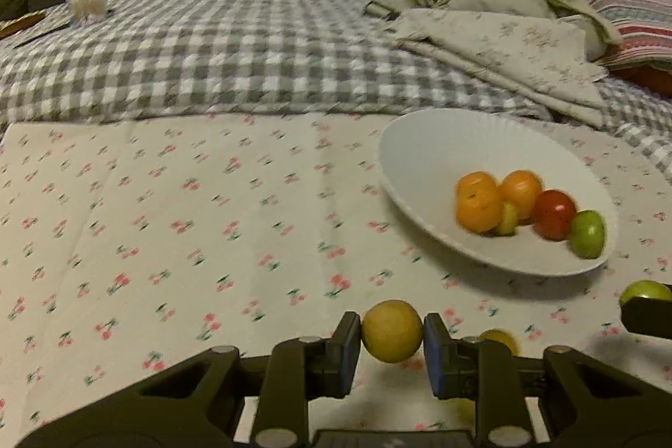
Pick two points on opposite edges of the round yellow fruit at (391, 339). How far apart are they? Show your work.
Real size: about 2.5 cm
Opposite edges: (391, 300), (391, 362)
Apparent size = 362 - 300 = 62 px
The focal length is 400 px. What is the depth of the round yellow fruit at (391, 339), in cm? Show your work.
Distance from the camera = focal length * real size / apparent size = 400 * 2.5 / 62 = 16.1 cm
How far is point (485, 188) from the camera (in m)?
0.291
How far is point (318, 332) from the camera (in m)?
0.229
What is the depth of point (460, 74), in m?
0.465
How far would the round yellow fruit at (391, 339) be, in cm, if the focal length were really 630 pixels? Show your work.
Distance from the camera = focal length * real size / apparent size = 630 * 2.5 / 62 = 25.4 cm
